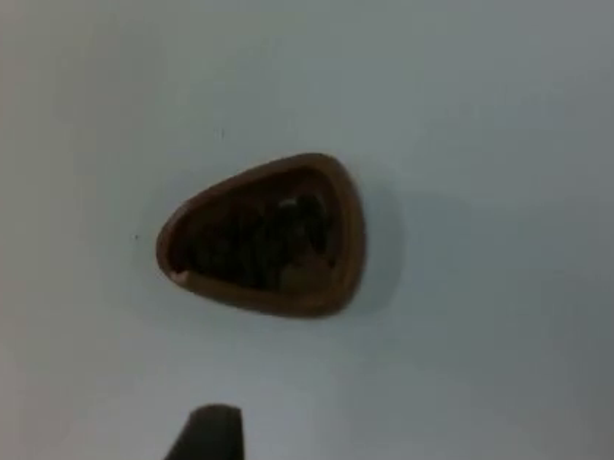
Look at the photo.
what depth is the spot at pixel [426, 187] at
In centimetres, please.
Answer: 40.6 centimetres.
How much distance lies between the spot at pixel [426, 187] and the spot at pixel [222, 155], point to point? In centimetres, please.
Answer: 9.9 centimetres.
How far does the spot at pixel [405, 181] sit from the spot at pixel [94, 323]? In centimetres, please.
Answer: 15.8 centimetres.
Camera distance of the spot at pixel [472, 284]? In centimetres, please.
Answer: 38.7 centimetres.
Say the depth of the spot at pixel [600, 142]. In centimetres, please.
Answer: 39.9 centimetres.
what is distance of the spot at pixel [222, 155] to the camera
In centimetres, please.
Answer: 42.9 centimetres.
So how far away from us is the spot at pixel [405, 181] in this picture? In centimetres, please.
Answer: 40.8 centimetres.
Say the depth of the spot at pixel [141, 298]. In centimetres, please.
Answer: 41.1 centimetres.
